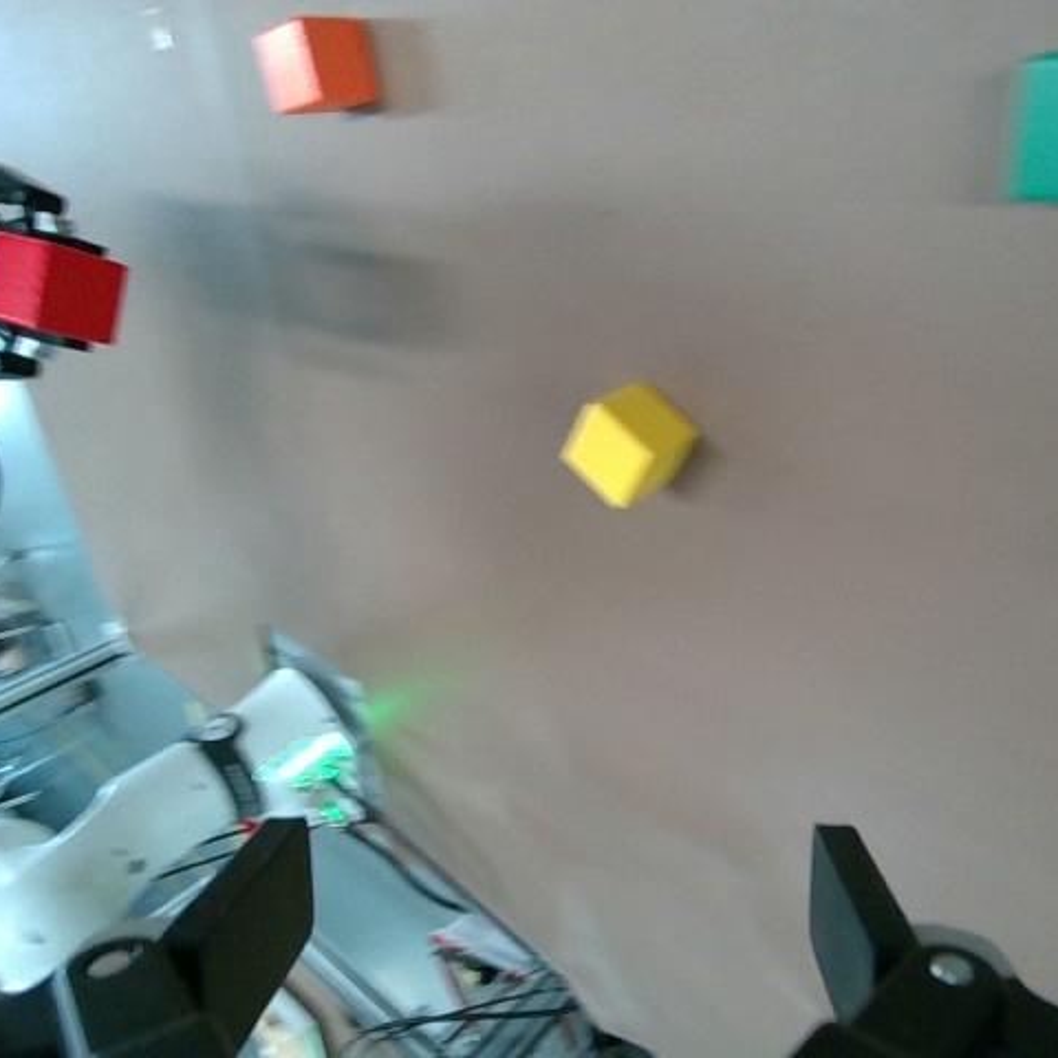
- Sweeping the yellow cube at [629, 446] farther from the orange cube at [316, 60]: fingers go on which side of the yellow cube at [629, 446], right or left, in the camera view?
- Left.
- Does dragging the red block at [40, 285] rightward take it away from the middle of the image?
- No.
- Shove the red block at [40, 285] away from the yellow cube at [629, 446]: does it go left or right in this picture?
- Left.
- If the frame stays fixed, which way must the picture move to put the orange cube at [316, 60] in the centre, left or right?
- Right.
